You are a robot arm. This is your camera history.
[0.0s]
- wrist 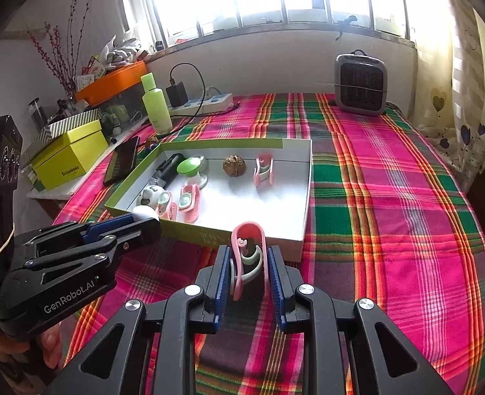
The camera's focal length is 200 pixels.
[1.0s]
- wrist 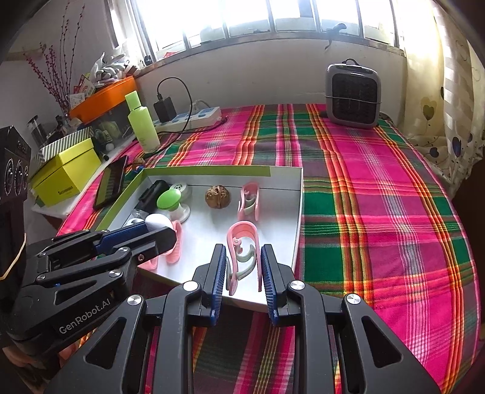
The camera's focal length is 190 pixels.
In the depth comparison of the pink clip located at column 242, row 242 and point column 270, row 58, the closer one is the pink clip located at column 242, row 242.
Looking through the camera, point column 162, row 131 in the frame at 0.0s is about 0.436 metres away.
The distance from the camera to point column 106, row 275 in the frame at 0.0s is 0.080 metres.
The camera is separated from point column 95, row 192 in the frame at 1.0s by 0.341 metres.
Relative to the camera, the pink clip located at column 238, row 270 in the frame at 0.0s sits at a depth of 0.111 metres.
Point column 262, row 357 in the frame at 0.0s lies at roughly 0.110 metres from the camera.
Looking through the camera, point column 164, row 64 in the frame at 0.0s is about 0.568 metres away.
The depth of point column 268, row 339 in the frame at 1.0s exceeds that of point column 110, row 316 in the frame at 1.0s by 0.068 metres.
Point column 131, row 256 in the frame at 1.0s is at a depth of 0.097 metres.
